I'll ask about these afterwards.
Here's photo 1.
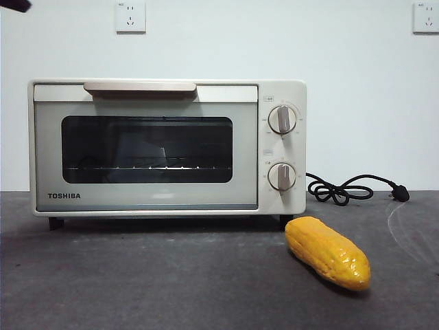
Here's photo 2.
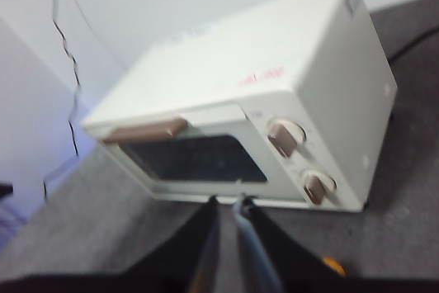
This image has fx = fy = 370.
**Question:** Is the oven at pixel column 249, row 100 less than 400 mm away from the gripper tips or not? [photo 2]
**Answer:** Yes.

